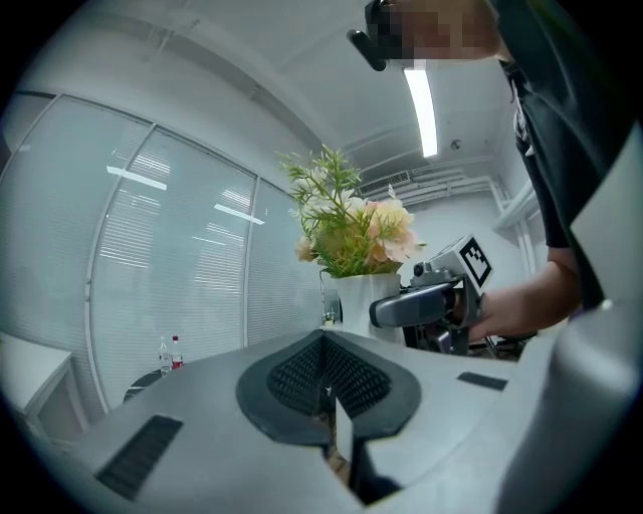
Seen from the camera, point (287, 311) lies at a depth of 152 cm.
The estimated distance from point (326, 312) to point (386, 123) is 297 cm.
Relative to the camera, point (386, 123) sits at a depth of 177 cm.
